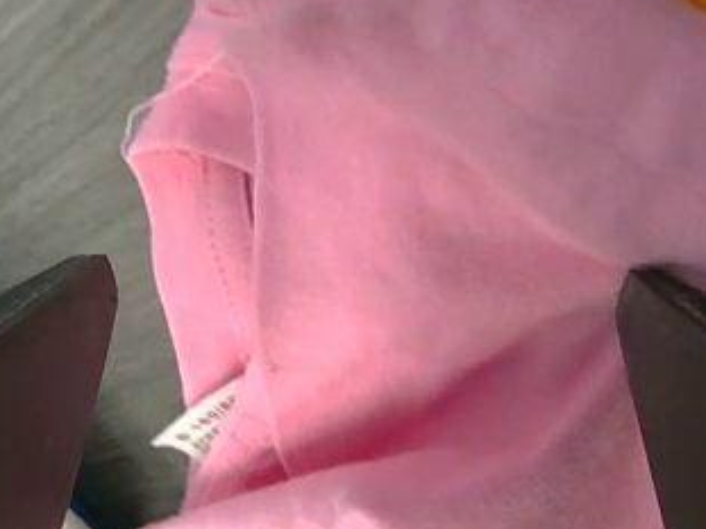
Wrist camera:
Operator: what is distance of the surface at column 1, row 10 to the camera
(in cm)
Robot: About 21.5 centimeters.
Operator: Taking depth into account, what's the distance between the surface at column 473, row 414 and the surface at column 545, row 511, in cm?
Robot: About 1.9 centimeters.
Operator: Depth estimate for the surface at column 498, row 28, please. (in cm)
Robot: About 11.9 centimeters.
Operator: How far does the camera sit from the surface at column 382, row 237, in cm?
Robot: About 15.0 centimeters.
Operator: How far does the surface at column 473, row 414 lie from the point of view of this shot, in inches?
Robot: About 6.1 inches.
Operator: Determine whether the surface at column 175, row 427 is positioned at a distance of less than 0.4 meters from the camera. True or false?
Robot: True.
